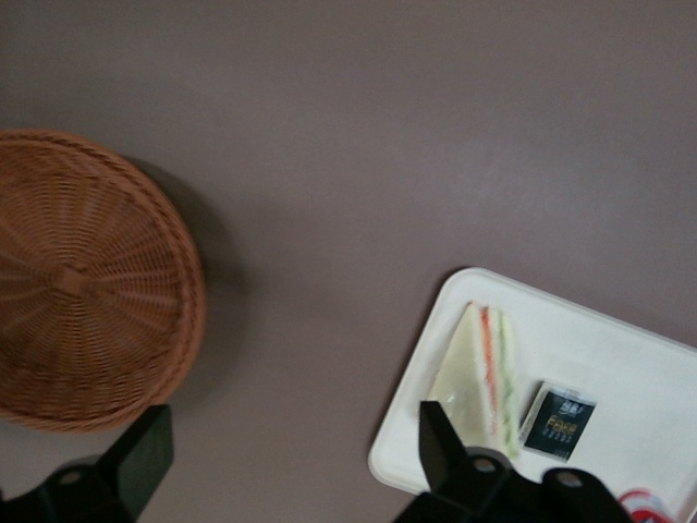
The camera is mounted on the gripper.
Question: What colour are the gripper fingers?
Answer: Black

Question: Let me know the depth of the basket at x=77, y=271.
Answer: 43 cm

Question: I want to know how far the sandwich at x=480, y=364 is from the camera.
Answer: 45 cm

Question: What is the depth value of the tray at x=633, y=348?
Answer: 45 cm

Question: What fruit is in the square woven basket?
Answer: The woven basket is round, and it has no fruit in it.

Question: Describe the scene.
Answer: A round woven basket and a white tray sit on a plain greyish surface. The tray holds a wedge that looks like a sandwich, a small dark packet and a partly hidden red and white item. Black gripper fingers show at the bottom edge.

